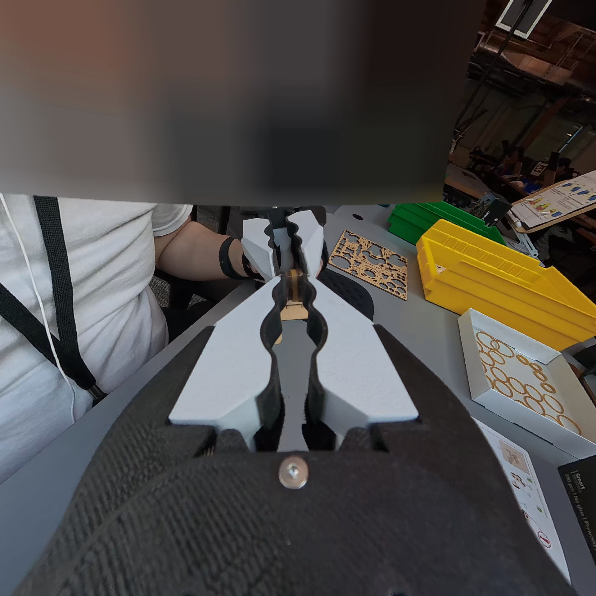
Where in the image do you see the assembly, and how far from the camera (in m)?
[293, 312], 0.161 m

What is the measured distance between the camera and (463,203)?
1333 millimetres

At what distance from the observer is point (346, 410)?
0.066 meters

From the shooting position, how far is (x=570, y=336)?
448 mm

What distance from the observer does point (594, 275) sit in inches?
90.55

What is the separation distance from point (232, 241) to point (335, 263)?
0.212 m

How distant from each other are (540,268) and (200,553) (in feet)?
2.599

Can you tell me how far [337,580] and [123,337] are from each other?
0.313m

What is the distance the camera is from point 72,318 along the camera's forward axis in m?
0.221

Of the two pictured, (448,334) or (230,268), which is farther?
(448,334)

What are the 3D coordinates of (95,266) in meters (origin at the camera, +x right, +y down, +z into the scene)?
(-0.188, -0.029, 0.232)

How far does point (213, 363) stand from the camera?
0.260 feet

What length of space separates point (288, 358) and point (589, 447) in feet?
1.248

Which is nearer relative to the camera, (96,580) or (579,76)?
(96,580)

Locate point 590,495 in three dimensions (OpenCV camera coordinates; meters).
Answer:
(0.302, 0.204, 0.258)

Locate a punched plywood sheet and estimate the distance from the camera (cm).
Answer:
(371, 261), 54.0 cm

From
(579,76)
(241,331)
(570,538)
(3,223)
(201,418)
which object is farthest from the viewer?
(579,76)

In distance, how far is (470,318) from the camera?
428 millimetres

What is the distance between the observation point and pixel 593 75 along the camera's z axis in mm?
4304
